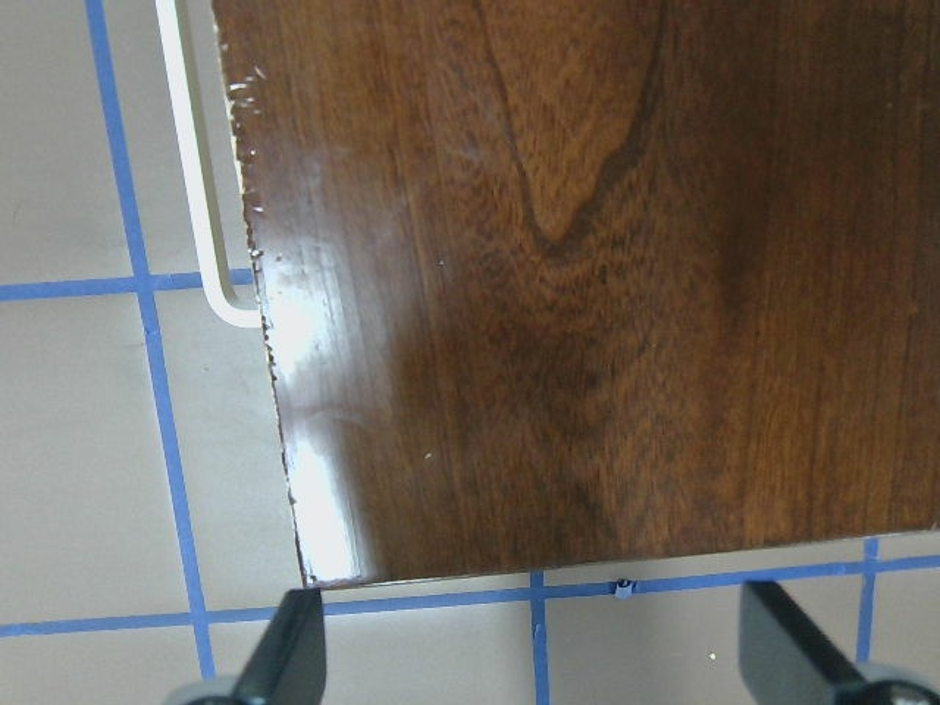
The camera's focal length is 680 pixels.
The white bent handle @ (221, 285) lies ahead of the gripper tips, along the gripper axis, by 0.14 m.
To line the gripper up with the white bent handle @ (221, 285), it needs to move 0.12 m to the left.
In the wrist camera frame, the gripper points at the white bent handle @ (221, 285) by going up.
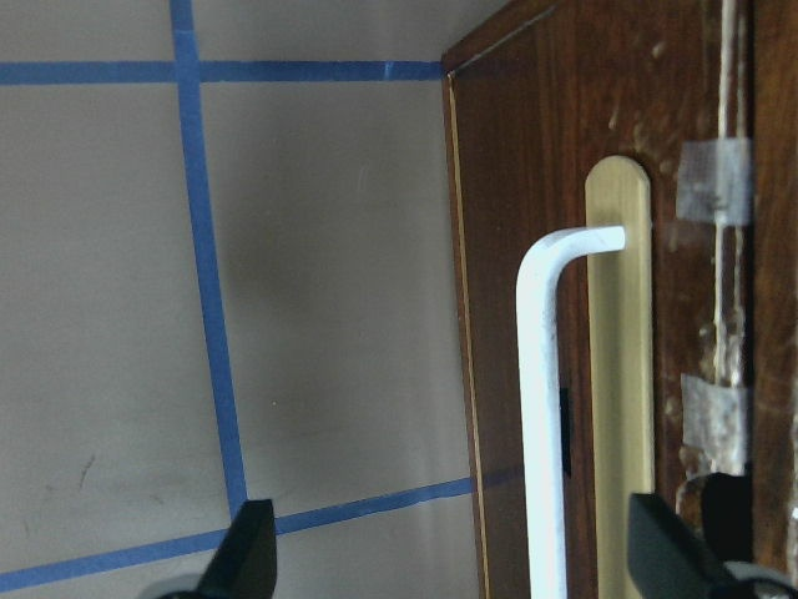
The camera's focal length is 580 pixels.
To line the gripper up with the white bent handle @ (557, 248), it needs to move 0.03 m to the right.
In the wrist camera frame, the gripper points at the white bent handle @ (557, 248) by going up.
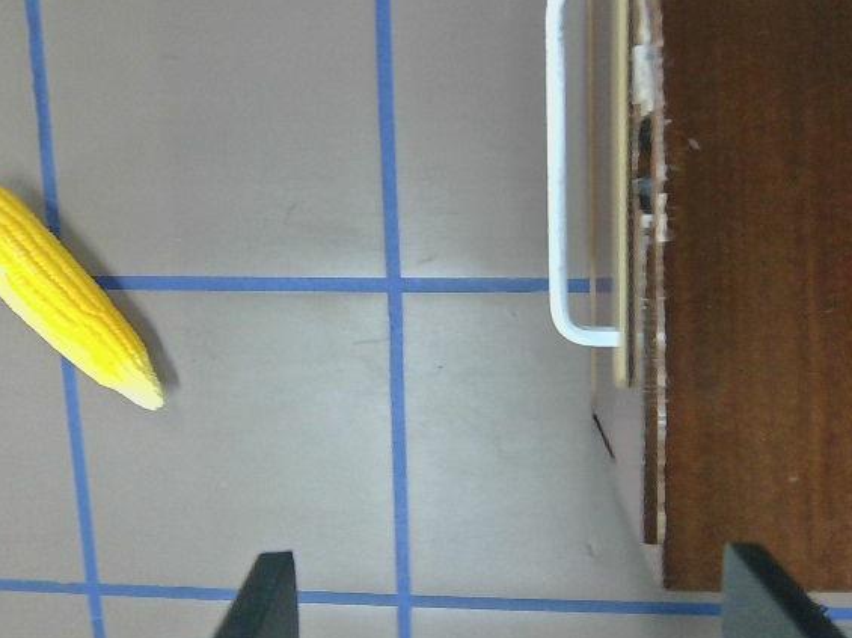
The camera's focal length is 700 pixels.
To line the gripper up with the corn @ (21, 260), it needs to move 0.30 m to the left.
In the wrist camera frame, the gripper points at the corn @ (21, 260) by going up.
